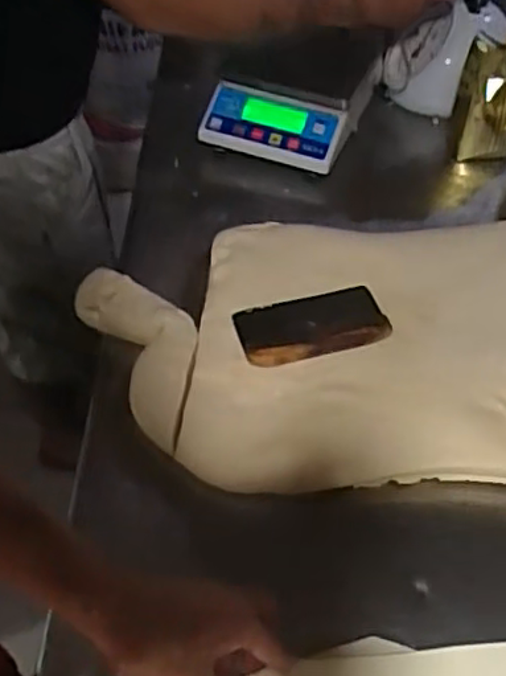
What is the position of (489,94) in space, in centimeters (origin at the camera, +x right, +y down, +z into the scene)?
(29.8, -30.7, 93.3)

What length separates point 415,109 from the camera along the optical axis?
3.500 ft

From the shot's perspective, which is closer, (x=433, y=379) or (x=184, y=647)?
(x=184, y=647)

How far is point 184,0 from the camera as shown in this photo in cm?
85.5

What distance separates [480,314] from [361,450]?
0.688 feet

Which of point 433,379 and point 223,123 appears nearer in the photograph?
point 433,379

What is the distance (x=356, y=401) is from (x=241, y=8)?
0.47m

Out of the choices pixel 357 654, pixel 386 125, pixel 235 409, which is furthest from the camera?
pixel 386 125

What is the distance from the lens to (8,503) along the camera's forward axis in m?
0.43

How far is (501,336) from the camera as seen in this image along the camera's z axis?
2.458 ft

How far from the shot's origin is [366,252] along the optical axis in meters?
0.84

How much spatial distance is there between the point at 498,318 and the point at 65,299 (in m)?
0.62

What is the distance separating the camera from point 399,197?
3.165ft

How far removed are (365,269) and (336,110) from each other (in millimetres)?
254

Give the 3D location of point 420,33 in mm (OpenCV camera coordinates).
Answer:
(236, -426, 1045)

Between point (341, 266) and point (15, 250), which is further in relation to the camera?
point (15, 250)

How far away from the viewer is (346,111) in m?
0.94

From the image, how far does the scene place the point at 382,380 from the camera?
0.72 m

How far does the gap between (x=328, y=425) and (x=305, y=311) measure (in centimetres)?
13.3

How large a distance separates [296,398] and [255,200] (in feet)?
1.25

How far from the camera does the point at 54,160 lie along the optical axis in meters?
1.02

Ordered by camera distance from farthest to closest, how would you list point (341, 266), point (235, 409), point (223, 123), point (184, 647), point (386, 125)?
1. point (386, 125)
2. point (223, 123)
3. point (341, 266)
4. point (235, 409)
5. point (184, 647)

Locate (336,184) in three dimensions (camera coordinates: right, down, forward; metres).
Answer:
(0.106, -0.194, 0.952)
